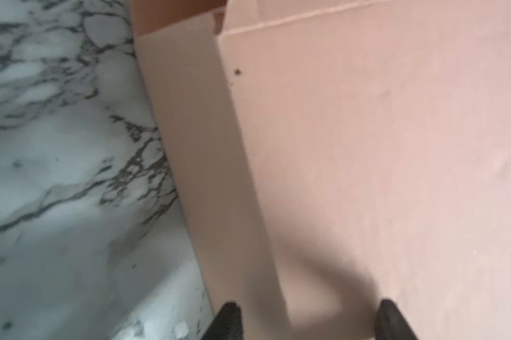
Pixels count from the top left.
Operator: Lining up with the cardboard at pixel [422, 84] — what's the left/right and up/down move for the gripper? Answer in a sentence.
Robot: In the plane perpendicular to the gripper's axis, the tool must move to align with the cardboard at pixel [422, 84] by 1.1 in right and 2.2 in up.
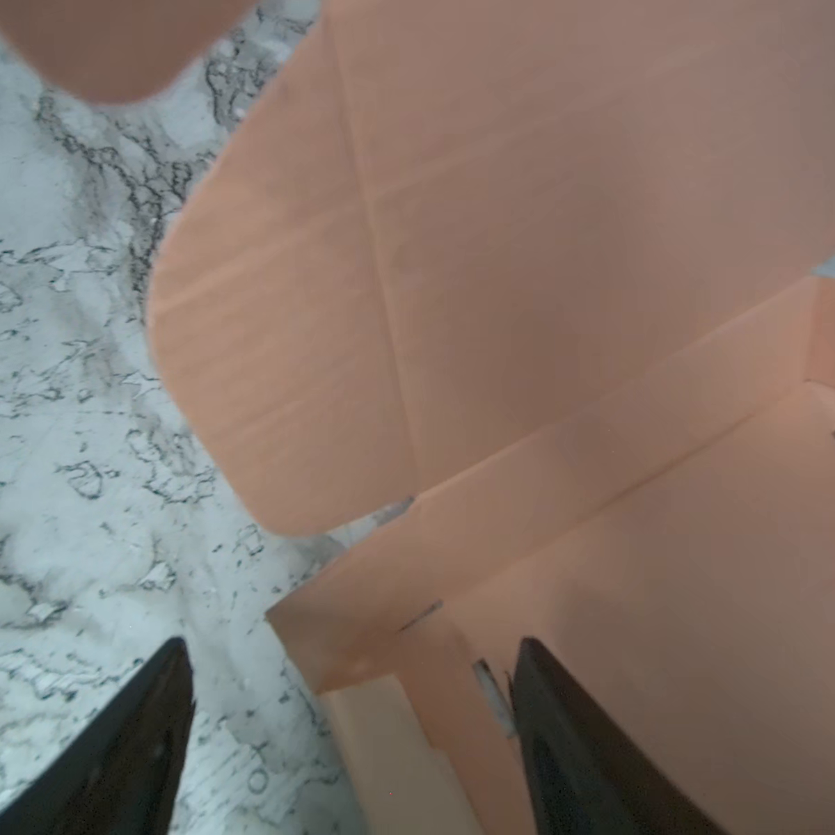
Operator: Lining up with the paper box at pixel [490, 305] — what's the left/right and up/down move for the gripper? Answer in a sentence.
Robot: In the plane perpendicular to the gripper's axis, the tool must move to align with the paper box at pixel [490, 305] by 0.9 in right and 2.5 in up.
